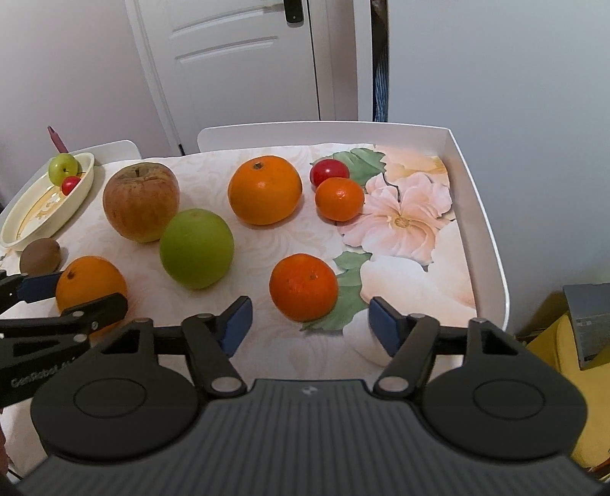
### Would a ruler show the mandarin near x=304, y=286 as wider than 0.07 m? (yes/no)
No.

### ok so the mandarin near x=304, y=286 and the flowered cloth near x=400, y=213, which one is further away from the camera in this shot
flowered cloth

### What's the depth of the white bench near x=492, y=244 in this frame? Use metres. Roughly is fine. Number only.
0.14

